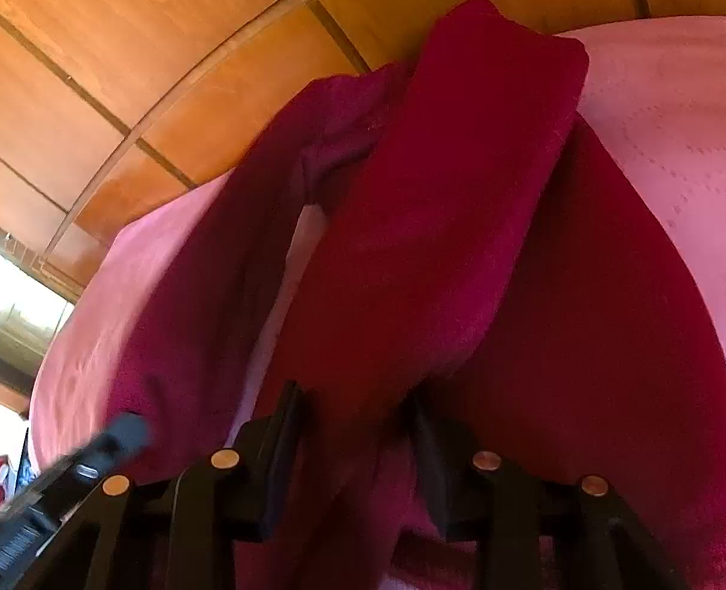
**Report the depth value at pixel x=88, y=189. Answer in a sentence.**
It's roughly 22.1in from the lens.

**Report the depth value at pixel x=187, y=20. Answer in a sentence.**
It's roughly 12.9in from the lens.

**Report the depth value at pixel x=178, y=38. Answer in a sentence.**
It's roughly 13.6in from the lens.

**Report the depth value at pixel x=274, y=425. Answer in a sentence.**
It's roughly 4.3in from the lens.

**Report the depth value at pixel x=662, y=318. Answer in a sentence.**
It's roughly 4.6in from the lens.

**Report the depth value at pixel x=656, y=251. Answer in a sentence.**
It's roughly 5.2in from the lens.

**please estimate depth for pixel x=319, y=574
Tell me briefly.**
Looks like 4.5in.

